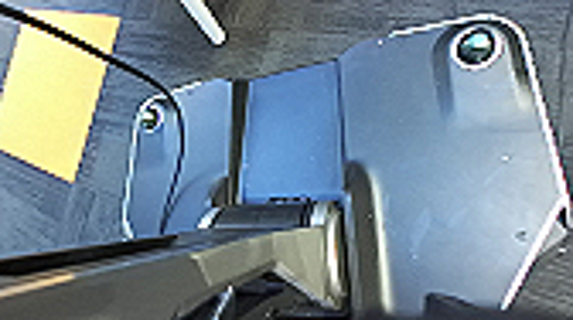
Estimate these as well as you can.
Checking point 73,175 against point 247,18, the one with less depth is point 247,18.
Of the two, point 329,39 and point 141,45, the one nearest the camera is point 329,39.
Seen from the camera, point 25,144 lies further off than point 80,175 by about 0.172 metres.
